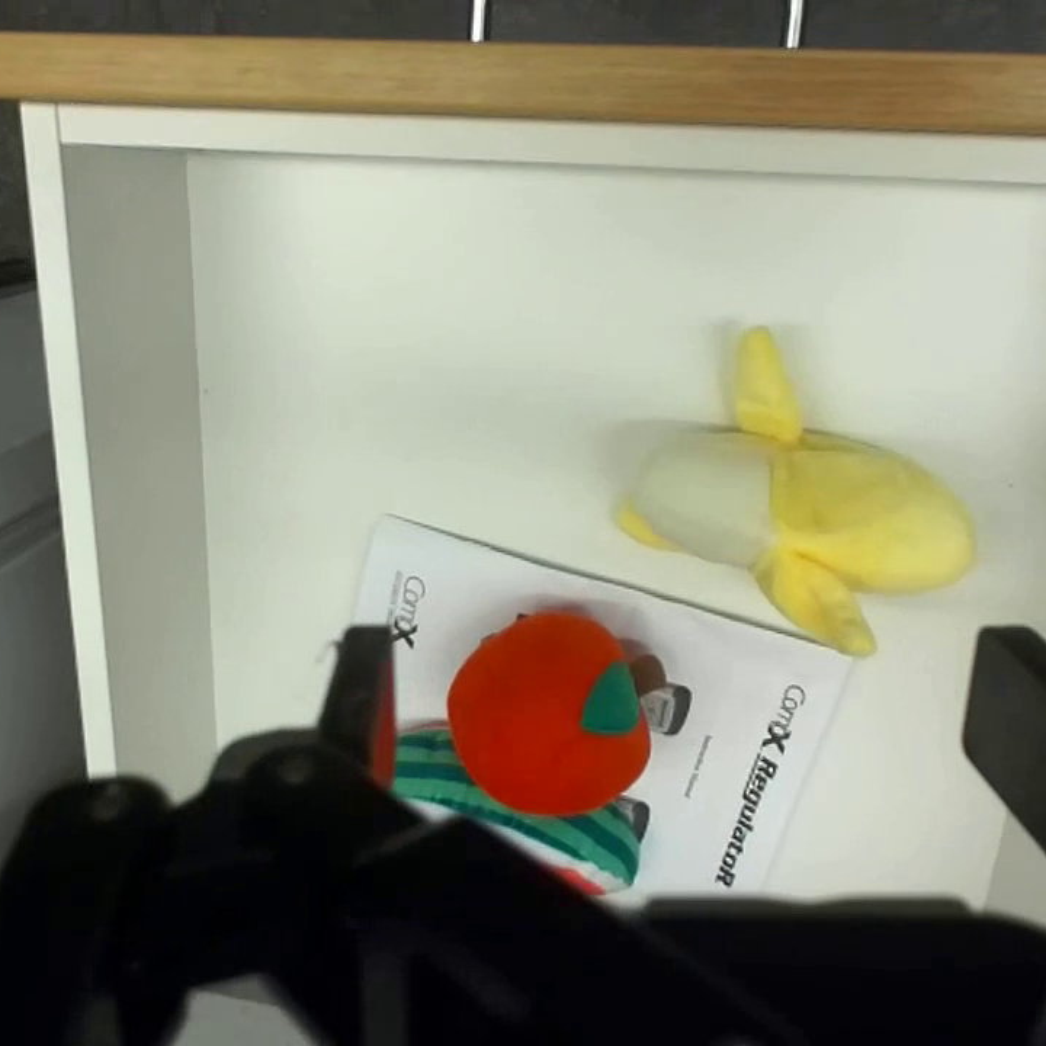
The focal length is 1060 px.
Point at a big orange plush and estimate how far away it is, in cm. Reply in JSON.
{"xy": [546, 724], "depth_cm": 40.4}
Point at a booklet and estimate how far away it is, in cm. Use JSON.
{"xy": [740, 709], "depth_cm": 47.5}
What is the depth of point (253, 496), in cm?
49.6
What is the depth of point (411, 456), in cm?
47.2
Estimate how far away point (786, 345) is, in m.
0.422
